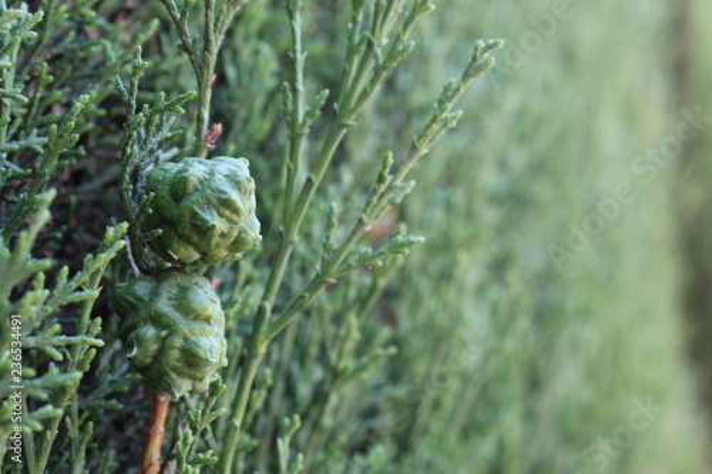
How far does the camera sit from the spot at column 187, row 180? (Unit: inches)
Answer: That's 8.4 in.
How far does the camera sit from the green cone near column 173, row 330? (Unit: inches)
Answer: That's 8.4 in.
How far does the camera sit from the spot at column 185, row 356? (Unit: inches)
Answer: That's 8.5 in.
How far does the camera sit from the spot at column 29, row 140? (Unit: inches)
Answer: That's 9.7 in.
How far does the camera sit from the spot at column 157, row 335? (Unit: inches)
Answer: That's 8.4 in.
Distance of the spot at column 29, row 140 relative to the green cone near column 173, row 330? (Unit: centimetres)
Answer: 6.8 cm or so.
